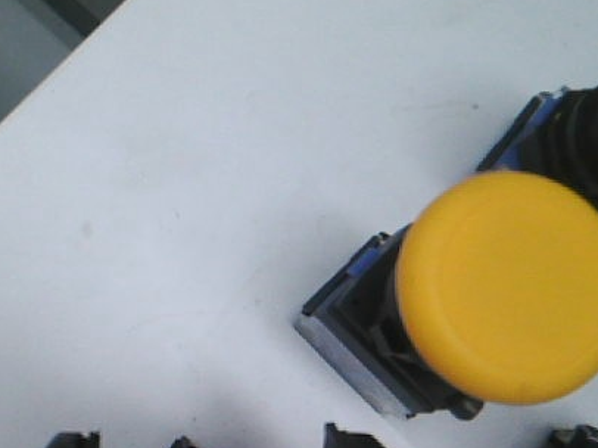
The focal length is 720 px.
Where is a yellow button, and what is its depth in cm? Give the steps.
Pixel: (513, 276)
Opposite edges: (430, 205), (596, 371)
Span in the image = √((596 − 430)² + (371 − 205)²) = 235 px
Physical span ≈ 3.7 cm
Distance = focal length × physical span / span in the image = 720 × 3.7 / 235 = 11.3 cm
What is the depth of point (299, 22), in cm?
20.1
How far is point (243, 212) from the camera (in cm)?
19.2
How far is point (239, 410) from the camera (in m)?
0.184
